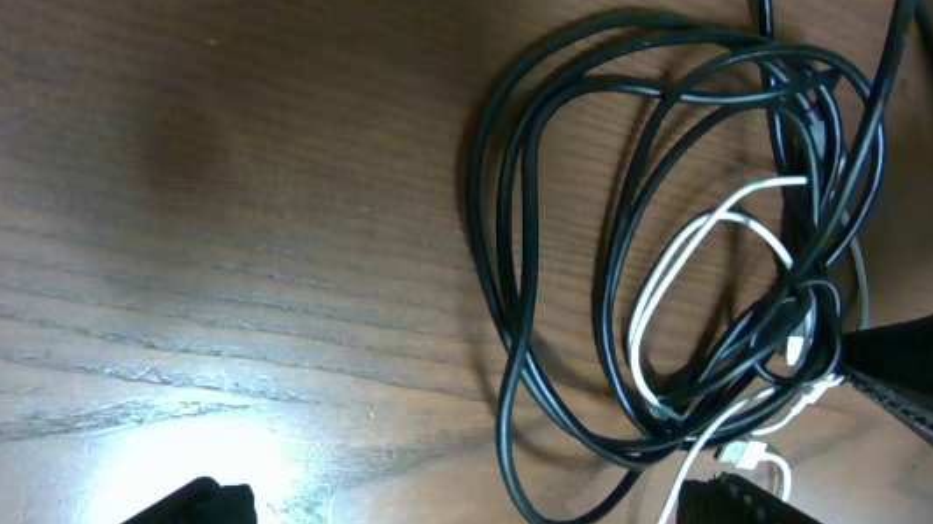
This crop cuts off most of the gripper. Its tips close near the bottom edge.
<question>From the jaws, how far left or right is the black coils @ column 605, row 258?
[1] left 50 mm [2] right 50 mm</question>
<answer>2</answer>
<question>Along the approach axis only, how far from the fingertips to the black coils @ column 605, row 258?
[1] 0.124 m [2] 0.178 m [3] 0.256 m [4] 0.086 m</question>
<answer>1</answer>
